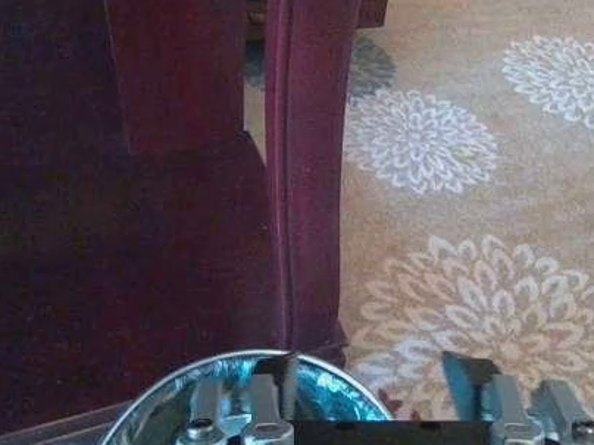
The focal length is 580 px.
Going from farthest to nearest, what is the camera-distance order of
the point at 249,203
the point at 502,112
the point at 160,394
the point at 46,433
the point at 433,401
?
the point at 502,112, the point at 249,203, the point at 433,401, the point at 46,433, the point at 160,394

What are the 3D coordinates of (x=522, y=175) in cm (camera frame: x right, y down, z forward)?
(42.4, -8.9, 105.2)

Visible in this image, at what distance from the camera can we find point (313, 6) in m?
0.440

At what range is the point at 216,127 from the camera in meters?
0.909

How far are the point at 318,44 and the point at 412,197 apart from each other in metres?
0.566

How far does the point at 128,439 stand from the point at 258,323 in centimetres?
29.8

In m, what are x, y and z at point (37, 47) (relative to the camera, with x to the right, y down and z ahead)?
(-0.323, -0.219, 0.752)

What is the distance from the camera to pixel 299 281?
60.9cm

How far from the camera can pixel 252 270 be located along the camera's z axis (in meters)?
0.751

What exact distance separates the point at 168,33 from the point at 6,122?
0.246 metres

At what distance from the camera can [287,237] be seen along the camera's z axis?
1.894 feet

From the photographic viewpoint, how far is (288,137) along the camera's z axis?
0.519 m

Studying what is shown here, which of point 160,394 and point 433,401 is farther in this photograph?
point 433,401

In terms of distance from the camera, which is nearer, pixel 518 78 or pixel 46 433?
pixel 46 433

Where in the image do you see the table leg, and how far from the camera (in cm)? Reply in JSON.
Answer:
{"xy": [310, 103], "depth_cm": 50.1}

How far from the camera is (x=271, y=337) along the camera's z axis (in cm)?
68.2

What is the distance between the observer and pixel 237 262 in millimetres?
760

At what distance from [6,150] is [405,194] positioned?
2.005 ft
